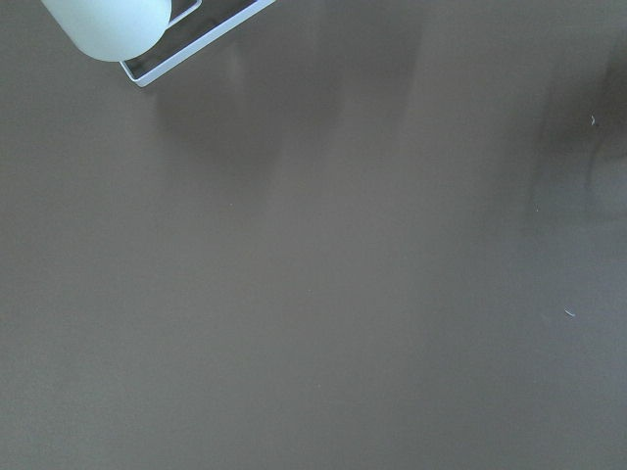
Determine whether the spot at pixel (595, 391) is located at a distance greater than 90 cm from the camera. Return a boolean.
False
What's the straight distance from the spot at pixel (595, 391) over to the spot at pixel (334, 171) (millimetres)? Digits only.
286
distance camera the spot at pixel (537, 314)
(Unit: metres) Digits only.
0.382
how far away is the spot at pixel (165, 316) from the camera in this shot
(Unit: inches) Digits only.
15.3
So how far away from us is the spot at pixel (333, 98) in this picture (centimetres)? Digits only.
38.7
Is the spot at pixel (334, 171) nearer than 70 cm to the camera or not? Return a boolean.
True
